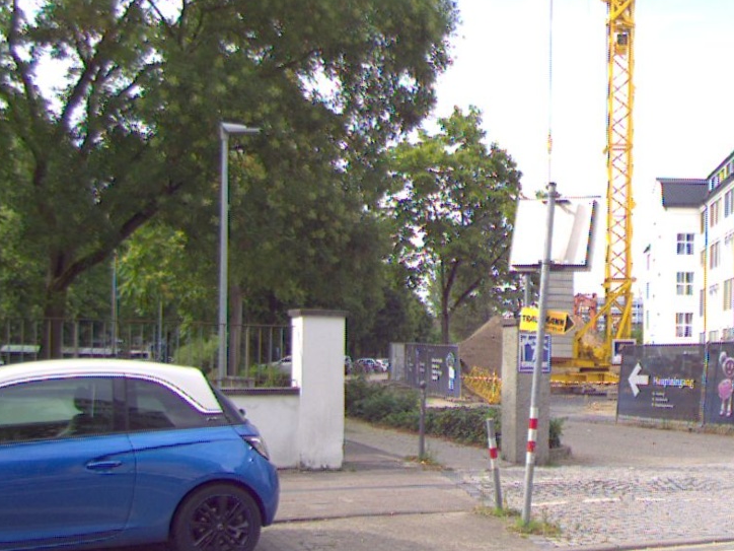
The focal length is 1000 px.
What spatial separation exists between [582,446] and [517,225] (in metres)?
6.24

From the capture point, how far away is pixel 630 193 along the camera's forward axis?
1643 inches

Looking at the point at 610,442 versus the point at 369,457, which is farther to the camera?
the point at 610,442

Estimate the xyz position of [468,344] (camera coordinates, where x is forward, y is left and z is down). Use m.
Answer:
(54.61, -5.65, 3.64)

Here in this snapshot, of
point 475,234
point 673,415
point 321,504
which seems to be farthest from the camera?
point 475,234

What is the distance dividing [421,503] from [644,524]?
89.0 inches

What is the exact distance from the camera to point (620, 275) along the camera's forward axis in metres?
41.3

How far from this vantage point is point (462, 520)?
900cm

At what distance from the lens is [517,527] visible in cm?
880

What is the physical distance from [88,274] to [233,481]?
5008 cm

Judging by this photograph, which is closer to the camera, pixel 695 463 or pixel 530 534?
pixel 530 534

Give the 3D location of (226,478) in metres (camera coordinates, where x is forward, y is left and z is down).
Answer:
(7.55, 1.01, 1.45)

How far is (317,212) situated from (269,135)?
5.82 feet

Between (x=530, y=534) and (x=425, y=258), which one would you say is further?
(x=425, y=258)

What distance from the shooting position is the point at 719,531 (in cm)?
879

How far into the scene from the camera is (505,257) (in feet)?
31.8

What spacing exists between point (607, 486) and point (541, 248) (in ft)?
10.8

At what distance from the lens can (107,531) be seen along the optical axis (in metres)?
7.23

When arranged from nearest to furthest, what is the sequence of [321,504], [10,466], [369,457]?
[10,466] → [321,504] → [369,457]

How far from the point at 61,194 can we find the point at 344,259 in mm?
6775

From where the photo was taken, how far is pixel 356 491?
34.7ft

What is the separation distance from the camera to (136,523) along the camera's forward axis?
7321mm

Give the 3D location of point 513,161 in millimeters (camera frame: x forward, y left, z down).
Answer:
(44380, -6572, -4849)
